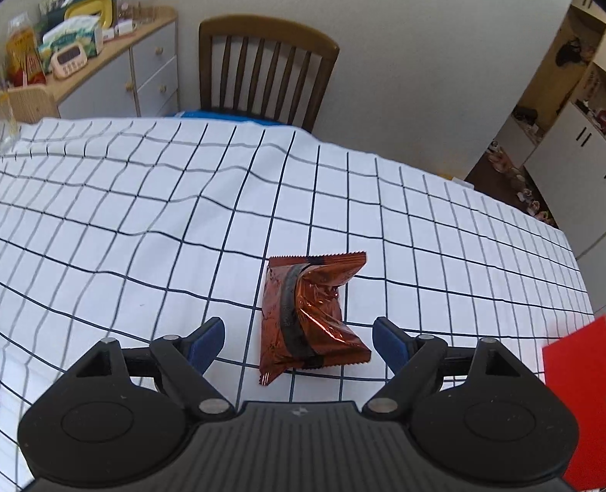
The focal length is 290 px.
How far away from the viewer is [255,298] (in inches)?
9.06

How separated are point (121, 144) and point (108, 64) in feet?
1.135

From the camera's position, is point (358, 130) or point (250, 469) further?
point (358, 130)

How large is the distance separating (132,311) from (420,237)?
0.297 m

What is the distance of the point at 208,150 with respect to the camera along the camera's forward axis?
1.021 ft

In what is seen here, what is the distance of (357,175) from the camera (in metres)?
0.339

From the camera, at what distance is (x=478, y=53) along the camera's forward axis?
2.259 ft

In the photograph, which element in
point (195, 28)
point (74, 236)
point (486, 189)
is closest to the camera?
point (74, 236)

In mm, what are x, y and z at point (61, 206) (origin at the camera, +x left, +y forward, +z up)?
(265, 230, 46)

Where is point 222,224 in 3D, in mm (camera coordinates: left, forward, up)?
(76, 262, 20)

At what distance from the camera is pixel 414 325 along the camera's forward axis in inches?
9.64

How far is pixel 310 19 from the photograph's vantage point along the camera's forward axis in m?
0.681

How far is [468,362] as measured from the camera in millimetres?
82

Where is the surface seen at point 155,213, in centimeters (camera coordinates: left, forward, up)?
(14.3, 25.1, 3.2)

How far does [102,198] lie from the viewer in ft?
0.813

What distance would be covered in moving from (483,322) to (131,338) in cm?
34.0

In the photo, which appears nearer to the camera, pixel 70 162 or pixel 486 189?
pixel 70 162

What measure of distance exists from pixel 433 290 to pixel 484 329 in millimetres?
78

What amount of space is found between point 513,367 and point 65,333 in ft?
0.932

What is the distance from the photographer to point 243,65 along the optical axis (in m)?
0.800

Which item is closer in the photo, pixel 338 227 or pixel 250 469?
pixel 250 469

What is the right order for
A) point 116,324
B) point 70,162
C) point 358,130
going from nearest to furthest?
point 116,324, point 70,162, point 358,130

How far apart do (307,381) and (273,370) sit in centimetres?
3.2
